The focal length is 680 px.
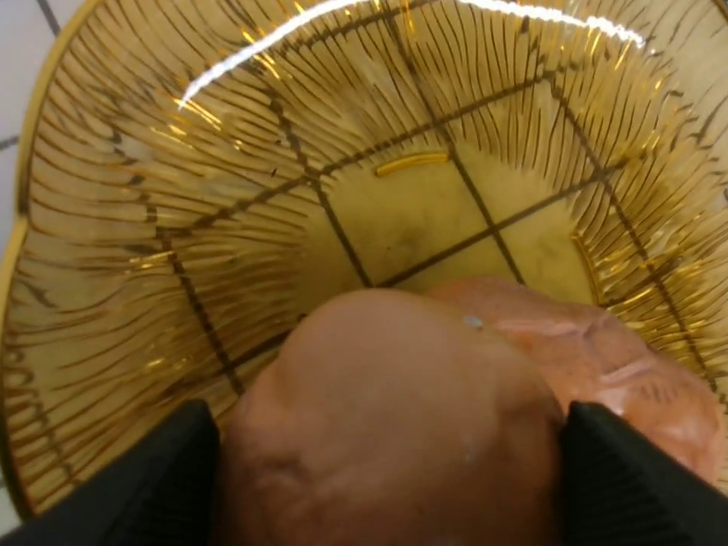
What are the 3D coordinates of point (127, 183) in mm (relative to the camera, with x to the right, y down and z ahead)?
(-60, -23, 176)

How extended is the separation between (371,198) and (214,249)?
0.180 ft

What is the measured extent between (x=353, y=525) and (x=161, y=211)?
0.118 metres

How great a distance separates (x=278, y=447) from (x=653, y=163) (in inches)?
7.95

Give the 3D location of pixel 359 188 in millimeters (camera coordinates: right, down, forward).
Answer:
(-1, -27, 219)

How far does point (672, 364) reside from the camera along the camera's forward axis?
172mm

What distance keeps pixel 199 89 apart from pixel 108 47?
0.026 meters

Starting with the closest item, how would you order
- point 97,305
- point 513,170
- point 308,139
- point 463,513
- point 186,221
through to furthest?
point 463,513, point 97,305, point 186,221, point 308,139, point 513,170

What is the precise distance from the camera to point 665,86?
241 mm

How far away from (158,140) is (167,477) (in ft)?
0.379

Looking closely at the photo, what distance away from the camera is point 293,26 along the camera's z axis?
7.79 inches

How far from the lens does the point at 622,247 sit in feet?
0.805

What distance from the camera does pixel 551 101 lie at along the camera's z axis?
0.247 metres

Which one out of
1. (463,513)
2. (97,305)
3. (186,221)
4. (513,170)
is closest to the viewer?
(463,513)

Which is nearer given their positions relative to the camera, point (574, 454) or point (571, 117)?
point (574, 454)

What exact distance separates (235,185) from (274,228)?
0.057 feet

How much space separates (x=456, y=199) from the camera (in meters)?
0.230

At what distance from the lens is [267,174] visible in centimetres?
20.5

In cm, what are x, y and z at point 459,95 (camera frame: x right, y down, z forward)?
(3.3, -6.1, 23.4)

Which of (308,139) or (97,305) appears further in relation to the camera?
(308,139)

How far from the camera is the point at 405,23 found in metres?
0.216

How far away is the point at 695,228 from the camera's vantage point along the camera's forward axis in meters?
0.248

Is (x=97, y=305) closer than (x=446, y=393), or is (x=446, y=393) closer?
(x=446, y=393)
